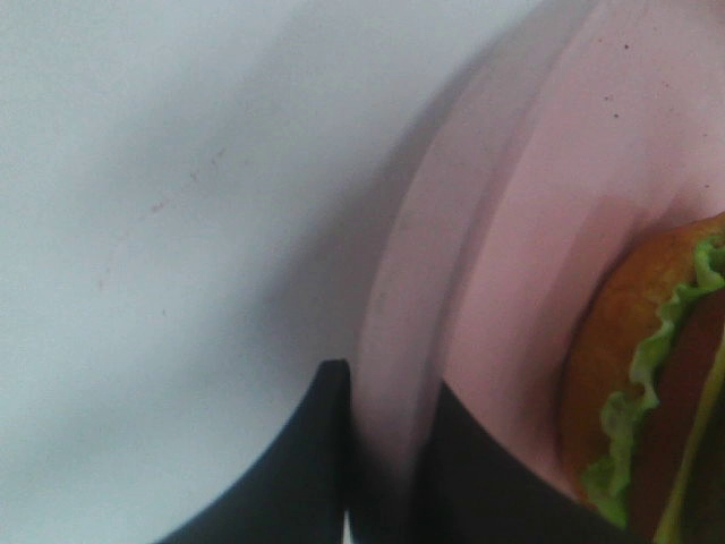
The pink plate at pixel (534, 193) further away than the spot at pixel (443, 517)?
Yes
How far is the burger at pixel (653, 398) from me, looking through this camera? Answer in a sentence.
The estimated depth of the burger at pixel (653, 398) from the camera is 5.2 inches.
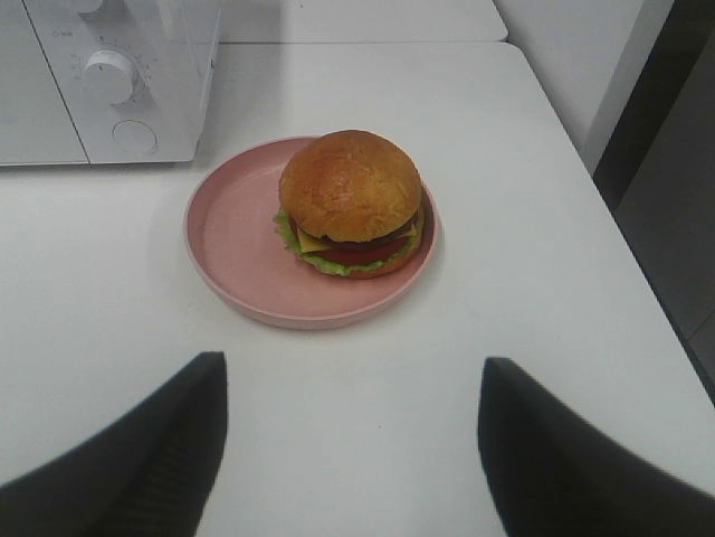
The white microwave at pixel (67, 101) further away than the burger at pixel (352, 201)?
Yes
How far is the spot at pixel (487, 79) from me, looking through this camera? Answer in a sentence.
The estimated depth of the spot at pixel (487, 79) from the camera is 25.2 inches.
